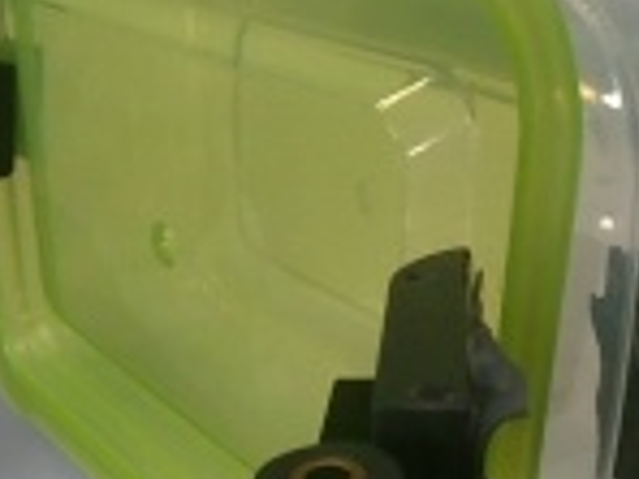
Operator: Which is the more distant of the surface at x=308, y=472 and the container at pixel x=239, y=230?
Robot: The container at pixel x=239, y=230 is farther.
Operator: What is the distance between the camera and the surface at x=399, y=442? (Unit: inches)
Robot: Somewhere near 2.9 in.
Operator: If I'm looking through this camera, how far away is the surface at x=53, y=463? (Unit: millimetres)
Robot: Roughly 324 mm.
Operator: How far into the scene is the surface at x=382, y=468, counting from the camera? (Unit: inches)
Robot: Somewhere near 2.7 in.
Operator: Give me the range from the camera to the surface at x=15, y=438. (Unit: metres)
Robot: The camera is 0.340 m from the surface at x=15, y=438.
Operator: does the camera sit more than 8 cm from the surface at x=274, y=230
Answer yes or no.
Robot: Yes.
